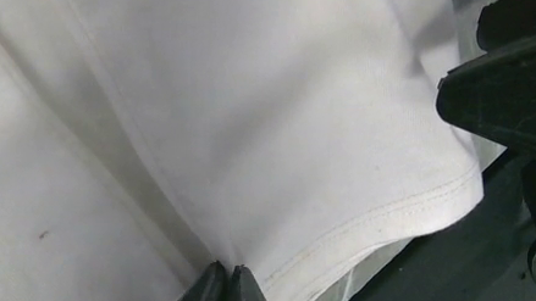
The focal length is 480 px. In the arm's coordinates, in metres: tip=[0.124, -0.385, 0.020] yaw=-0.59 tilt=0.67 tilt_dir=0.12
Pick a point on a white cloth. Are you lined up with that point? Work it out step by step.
White cloth: at (106, 109)
Going straight down, the gripper lands at: (215, 262)
Error right in the picture ~ -0.030 m
Error up in the picture ~ 0.053 m
Picture right, in the arm's axes = (cos(yaw), sin(yaw)) = (cos(-0.59), sin(-0.59)) = (0.831, -0.556)
Picture up, in the arm's axes = (-sin(yaw), cos(yaw)) = (0.556, 0.831)
Move = error right * picture right + error up * picture up = -0.030 * (0.831, -0.556) + 0.053 * (0.556, 0.831) = (0.005, 0.061) m
Target = tip + move = (0.124, -0.385) + (0.005, 0.061) = (0.129, -0.324) m
Distance to move = sqrt(0.005**2 + 0.061**2) = 0.061 m
Lined up (within 0.02 m)? 0.061 >= 0.02, so no
